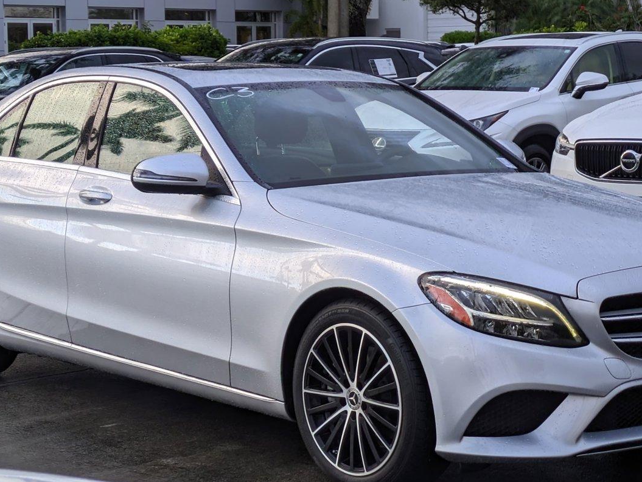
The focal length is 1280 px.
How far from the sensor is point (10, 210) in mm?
6121

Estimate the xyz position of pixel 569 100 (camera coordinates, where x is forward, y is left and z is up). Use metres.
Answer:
(12.48, -2.43, 1.37)

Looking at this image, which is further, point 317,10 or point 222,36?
point 317,10

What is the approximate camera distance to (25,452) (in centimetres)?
530

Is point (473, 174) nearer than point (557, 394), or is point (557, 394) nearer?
point (557, 394)

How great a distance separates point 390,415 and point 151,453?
124 centimetres

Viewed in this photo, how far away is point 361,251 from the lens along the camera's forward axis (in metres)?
4.55

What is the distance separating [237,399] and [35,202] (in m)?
1.58

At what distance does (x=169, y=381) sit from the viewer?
5.34m

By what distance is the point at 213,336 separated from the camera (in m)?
5.07

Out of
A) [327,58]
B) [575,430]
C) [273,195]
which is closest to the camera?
[575,430]

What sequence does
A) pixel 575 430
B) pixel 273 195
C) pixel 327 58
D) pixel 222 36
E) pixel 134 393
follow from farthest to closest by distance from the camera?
pixel 222 36
pixel 327 58
pixel 134 393
pixel 273 195
pixel 575 430

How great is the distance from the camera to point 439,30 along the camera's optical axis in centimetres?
5658

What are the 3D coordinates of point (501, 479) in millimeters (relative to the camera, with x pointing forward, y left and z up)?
(4881, -690, -912)

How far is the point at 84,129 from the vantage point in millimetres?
5979

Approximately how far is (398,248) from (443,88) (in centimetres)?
884

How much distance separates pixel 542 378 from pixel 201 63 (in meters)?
2.78

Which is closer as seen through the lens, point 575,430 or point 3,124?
point 575,430

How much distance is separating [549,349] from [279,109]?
6.22 ft

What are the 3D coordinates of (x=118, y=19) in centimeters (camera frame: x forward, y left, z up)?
(5083, 806, 882)

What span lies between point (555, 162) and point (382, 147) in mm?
4769

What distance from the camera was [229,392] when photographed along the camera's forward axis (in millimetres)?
5059

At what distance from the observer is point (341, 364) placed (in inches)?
182
